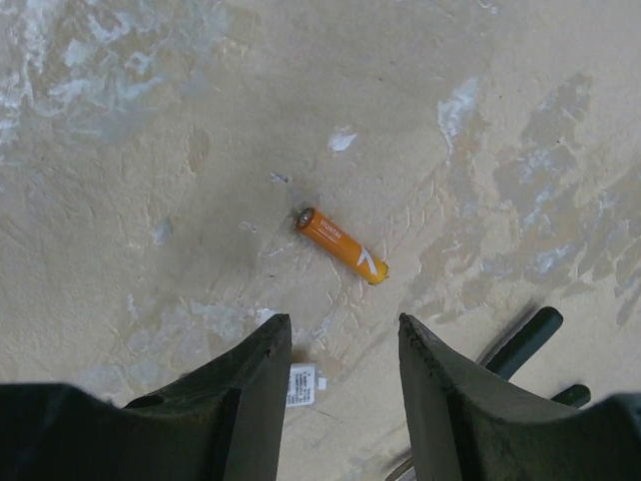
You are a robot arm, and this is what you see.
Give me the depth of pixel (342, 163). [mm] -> 161 mm.
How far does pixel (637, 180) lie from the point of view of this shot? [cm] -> 20.9 cm.
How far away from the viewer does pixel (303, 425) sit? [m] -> 0.213 m.
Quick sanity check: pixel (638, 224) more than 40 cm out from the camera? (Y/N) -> N.
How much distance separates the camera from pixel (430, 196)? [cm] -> 17.7 cm.
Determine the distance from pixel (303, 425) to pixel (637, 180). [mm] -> 208 mm.
